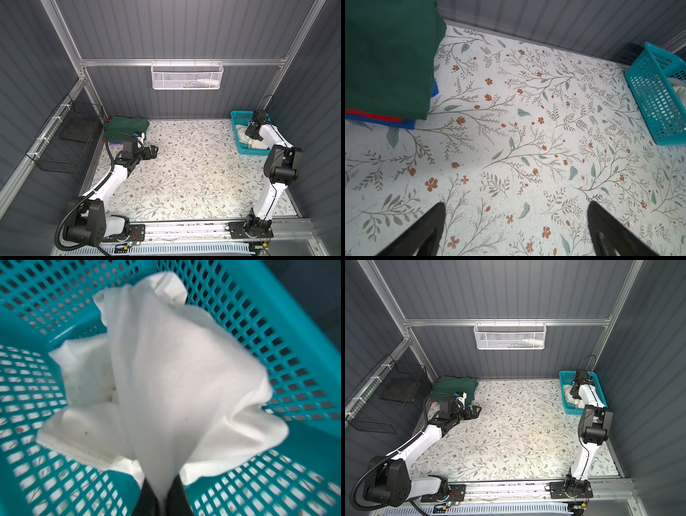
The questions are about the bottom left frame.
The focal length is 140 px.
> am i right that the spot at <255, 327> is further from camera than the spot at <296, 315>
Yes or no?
yes
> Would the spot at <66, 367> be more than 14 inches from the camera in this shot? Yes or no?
no
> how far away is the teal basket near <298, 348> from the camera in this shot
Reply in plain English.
Its depth is about 4.8 inches.
